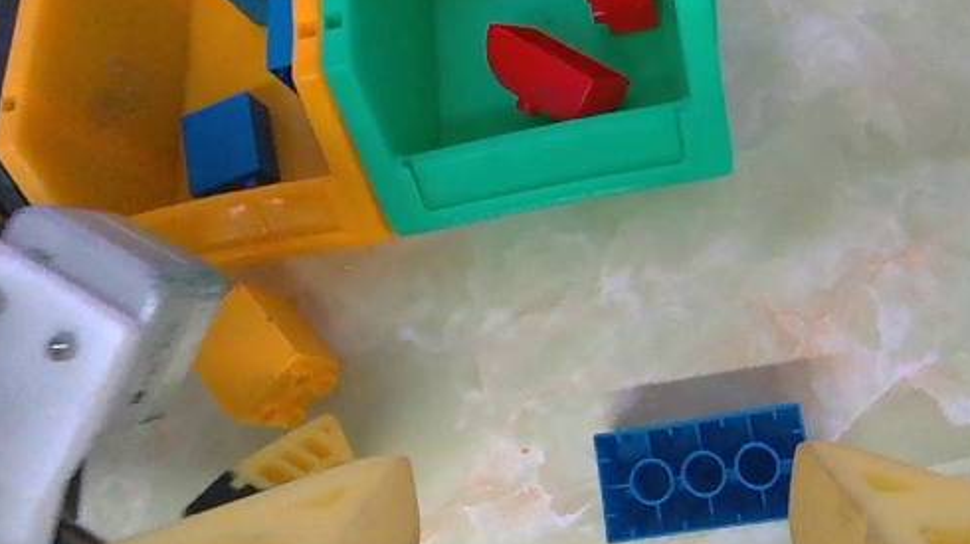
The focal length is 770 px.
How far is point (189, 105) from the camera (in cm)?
34.4
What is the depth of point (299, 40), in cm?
24.8
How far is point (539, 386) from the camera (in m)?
0.273
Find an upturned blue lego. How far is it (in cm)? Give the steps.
Pixel: (701, 467)
Edges: (696, 418), (712, 529)
Span in the image = √((712 − 696)² + (529 − 418)²) = 112 px
Physical span ≈ 3.3 cm
Depth = focal length × physical span / span in the image = 770 × 3.3 / 112 = 22.7 cm
